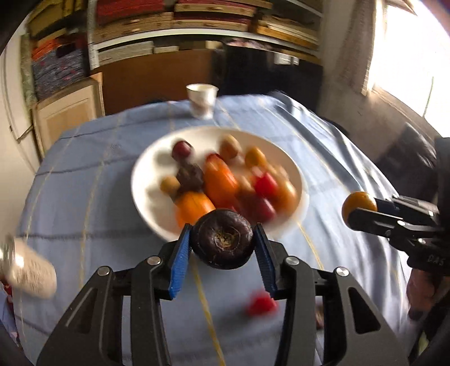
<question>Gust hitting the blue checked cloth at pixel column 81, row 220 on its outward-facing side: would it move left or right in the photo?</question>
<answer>Right</answer>
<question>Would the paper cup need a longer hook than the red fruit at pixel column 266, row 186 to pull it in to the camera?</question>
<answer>Yes</answer>
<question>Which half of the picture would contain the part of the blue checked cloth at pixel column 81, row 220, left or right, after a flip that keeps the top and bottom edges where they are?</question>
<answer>Right</answer>
